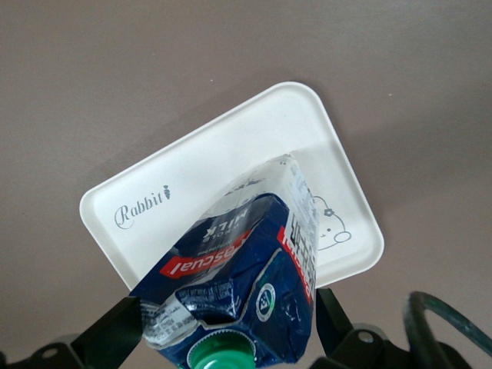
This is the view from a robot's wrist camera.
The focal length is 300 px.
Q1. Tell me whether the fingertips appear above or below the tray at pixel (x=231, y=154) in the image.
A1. below

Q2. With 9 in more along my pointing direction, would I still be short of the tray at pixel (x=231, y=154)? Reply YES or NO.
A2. NO

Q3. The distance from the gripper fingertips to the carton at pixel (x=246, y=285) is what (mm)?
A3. 39 mm

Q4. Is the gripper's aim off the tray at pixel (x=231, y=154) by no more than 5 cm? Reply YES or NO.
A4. NO

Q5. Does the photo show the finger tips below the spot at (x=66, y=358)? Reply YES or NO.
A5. NO

